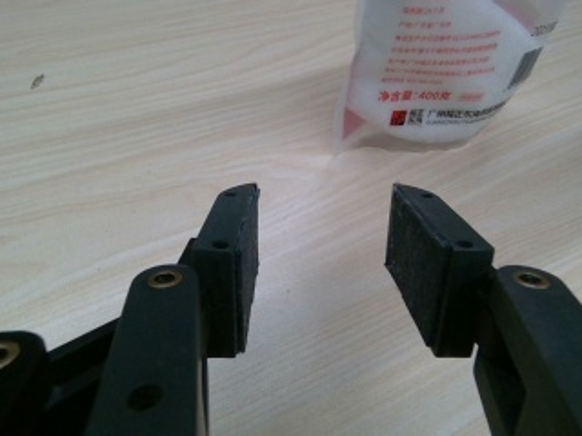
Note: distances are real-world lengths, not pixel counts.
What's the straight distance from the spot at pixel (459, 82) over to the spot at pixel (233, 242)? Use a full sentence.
The distance of the spot at pixel (459, 82) from the spot at pixel (233, 242) is about 16 cm.
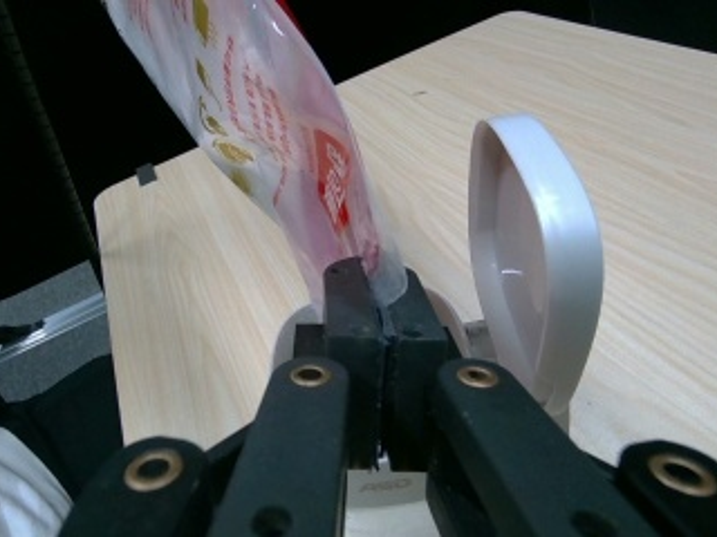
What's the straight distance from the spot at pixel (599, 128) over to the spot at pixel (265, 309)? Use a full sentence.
The distance of the spot at pixel (599, 128) from the spot at pixel (265, 309) is about 32 cm.
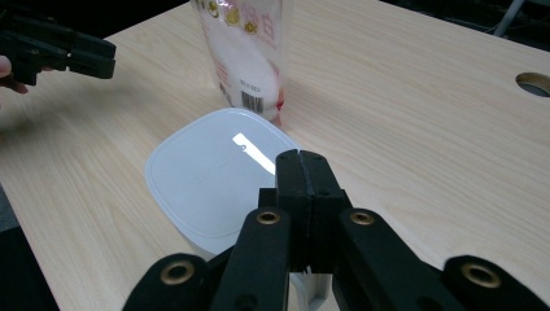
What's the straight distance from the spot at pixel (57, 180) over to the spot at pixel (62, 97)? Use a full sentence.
The distance of the spot at pixel (57, 180) from the spot at pixel (62, 97) is about 14 cm.
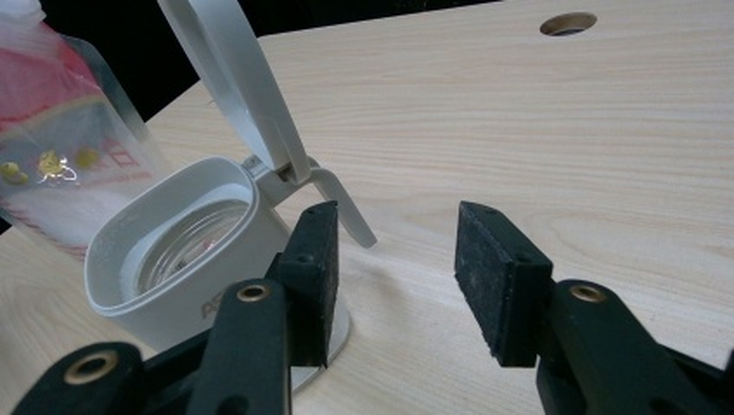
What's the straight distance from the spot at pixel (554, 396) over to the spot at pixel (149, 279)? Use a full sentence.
The distance of the spot at pixel (554, 396) from the spot at pixel (149, 279) is about 17 cm.
